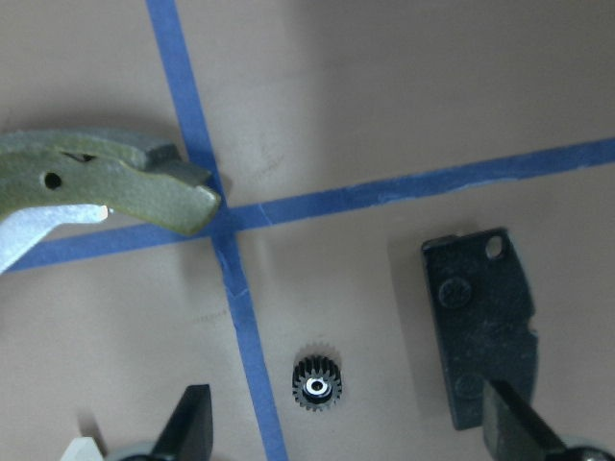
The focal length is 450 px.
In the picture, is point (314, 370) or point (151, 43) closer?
point (151, 43)

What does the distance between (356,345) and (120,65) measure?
0.147 m

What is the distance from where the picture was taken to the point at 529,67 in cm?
16.6

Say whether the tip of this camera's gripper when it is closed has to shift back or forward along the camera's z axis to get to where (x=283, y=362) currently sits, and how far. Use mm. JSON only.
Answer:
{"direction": "forward", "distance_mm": 39}

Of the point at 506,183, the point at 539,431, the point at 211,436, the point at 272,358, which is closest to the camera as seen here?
the point at 539,431

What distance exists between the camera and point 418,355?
0.655ft

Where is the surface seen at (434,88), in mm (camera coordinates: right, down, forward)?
(47, -54, 167)

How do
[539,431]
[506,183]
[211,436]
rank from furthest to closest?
[506,183]
[211,436]
[539,431]

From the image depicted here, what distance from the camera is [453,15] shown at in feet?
0.524

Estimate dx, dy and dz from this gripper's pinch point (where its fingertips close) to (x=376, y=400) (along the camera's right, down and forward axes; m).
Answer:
(0.018, 0.021, 0.046)

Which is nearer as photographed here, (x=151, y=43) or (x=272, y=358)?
(x=151, y=43)

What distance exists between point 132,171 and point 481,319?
0.147 metres

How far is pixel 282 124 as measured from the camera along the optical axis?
17.0cm

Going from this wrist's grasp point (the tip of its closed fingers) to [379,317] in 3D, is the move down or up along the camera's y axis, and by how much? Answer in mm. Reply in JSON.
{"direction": "up", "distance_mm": 20}

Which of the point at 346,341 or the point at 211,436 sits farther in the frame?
the point at 346,341

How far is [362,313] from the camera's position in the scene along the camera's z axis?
193 millimetres

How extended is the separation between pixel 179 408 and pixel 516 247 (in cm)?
14.4

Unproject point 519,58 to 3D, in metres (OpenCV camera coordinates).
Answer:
(0.077, -0.065, 0.165)

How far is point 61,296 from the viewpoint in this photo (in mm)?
188

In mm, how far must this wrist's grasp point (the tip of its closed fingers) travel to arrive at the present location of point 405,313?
50

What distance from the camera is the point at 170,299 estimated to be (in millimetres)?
189

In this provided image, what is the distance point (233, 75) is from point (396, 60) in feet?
0.198

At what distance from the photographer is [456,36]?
0.162m

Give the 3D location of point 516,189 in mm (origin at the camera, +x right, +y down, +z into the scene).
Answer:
(83, -17, 179)

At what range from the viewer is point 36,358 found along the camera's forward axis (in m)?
0.196

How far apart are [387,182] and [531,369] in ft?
0.339

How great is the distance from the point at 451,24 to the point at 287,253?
106 millimetres
